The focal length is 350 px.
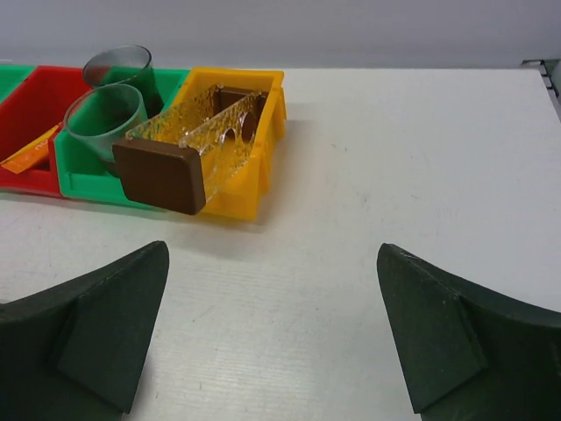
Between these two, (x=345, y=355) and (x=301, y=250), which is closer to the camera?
(x=345, y=355)

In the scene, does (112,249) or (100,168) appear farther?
(100,168)

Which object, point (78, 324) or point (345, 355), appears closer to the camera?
point (78, 324)

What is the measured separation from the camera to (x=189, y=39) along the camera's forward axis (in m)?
0.586

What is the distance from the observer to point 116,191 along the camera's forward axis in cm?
38.8

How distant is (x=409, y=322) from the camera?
11.5 centimetres

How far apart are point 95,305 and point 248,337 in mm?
241

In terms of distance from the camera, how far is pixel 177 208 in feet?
1.005

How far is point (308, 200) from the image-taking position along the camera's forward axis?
0.396 m

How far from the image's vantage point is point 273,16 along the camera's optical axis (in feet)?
1.737

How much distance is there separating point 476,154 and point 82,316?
17.37 inches

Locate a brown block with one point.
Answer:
(162, 175)

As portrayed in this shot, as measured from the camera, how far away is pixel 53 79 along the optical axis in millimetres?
486

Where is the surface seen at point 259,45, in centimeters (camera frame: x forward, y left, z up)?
(57.4, 3.3, 27.4)

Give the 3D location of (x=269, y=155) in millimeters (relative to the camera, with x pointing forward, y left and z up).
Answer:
(412, 11, 64)

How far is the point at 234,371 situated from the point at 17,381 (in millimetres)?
257

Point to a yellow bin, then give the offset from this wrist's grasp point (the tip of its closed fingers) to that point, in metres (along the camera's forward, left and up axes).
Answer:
[259, 166], offset (0.201, 0.016, 0.062)

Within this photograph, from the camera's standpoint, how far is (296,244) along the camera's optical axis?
0.365 m

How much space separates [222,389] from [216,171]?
196mm
